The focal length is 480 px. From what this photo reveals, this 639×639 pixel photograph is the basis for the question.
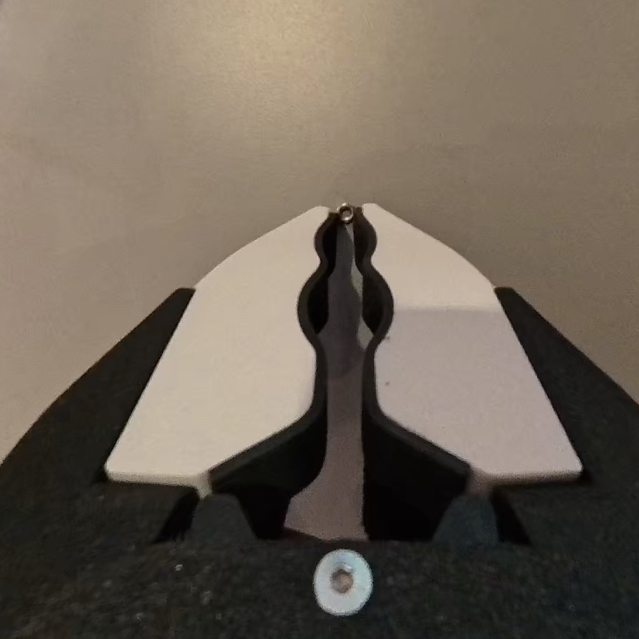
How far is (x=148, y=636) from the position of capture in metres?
0.052

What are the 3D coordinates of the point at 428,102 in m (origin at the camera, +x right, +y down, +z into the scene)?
(0.033, -0.065, 0.132)

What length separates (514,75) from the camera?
128mm

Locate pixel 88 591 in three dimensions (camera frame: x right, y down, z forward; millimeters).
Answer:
(-22, 26, 55)

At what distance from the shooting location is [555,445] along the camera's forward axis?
6.8 cm

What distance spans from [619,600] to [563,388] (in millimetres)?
31

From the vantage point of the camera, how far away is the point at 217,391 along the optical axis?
0.078m

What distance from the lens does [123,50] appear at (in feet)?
0.450

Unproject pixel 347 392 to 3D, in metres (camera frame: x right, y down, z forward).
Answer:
(0.010, 0.021, 0.156)

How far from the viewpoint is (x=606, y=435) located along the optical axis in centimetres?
6.8

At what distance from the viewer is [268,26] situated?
0.131 metres

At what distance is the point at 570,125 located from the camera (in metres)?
0.130

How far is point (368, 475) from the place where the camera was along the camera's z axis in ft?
0.522
